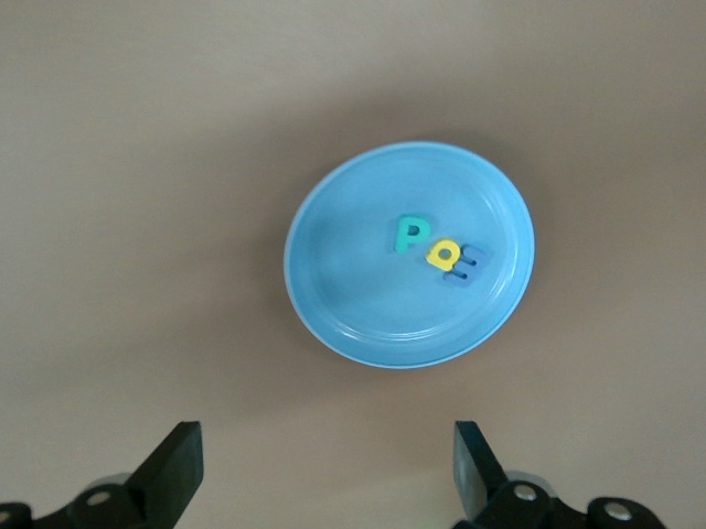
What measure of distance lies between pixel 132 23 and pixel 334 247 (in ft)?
0.673

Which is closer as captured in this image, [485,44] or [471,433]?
[471,433]

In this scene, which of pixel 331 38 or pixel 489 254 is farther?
pixel 489 254

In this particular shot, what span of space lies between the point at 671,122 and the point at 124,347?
49.1 centimetres

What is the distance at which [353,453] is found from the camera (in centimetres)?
45.6

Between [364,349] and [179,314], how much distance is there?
0.165m

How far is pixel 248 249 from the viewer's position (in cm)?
35.0

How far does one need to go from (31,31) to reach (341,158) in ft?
0.711

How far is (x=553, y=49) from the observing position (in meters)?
0.300

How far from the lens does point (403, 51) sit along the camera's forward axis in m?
0.294

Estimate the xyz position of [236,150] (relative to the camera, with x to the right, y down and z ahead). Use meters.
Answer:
(-0.089, -0.088, 0.315)

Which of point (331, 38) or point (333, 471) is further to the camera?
point (333, 471)

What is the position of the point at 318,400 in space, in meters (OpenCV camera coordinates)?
(-0.038, 0.130, 0.422)

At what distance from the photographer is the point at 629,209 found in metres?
0.356

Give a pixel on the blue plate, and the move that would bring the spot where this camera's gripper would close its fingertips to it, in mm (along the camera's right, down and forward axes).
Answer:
[332, 244], offset (-9, -83, 182)

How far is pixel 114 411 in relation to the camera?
0.413 meters

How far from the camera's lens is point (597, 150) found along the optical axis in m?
0.332

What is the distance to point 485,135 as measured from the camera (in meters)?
0.322
